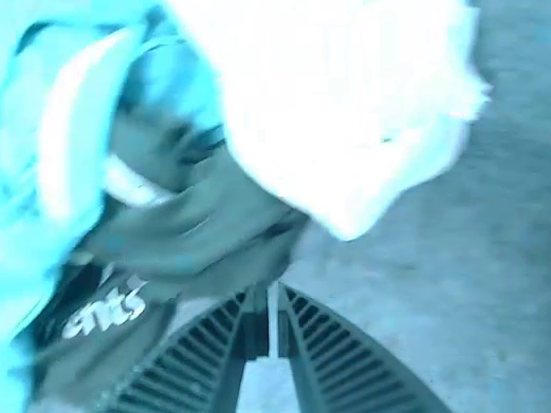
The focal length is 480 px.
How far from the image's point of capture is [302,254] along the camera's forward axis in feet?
0.882

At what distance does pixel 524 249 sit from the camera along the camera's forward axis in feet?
0.833

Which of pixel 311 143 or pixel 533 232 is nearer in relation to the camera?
pixel 311 143

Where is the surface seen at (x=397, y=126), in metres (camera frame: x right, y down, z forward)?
(0.052, -0.034, 0.202)

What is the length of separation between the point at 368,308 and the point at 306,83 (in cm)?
13.1

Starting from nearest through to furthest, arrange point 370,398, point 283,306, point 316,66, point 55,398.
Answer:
point 370,398, point 283,306, point 316,66, point 55,398

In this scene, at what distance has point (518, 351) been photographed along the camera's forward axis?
0.255m

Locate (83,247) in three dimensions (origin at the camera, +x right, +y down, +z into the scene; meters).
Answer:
(-0.090, 0.019, 0.228)

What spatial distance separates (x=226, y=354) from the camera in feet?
0.330

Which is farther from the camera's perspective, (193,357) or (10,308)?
(10,308)

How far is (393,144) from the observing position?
0.668 feet

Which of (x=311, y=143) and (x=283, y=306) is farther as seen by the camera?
(x=311, y=143)

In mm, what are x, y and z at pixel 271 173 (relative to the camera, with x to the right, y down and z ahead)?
(-2, -15, 212)

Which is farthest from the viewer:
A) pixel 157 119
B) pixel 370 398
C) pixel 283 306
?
pixel 157 119

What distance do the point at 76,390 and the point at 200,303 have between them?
81mm

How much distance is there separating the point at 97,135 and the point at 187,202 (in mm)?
51

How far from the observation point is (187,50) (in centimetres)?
25.0

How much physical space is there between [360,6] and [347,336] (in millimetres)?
150

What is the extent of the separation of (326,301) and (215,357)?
17.5cm

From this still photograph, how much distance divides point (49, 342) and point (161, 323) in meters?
0.056

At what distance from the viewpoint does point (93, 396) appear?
0.887 ft

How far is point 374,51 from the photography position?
201 mm

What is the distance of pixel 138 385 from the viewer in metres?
0.091
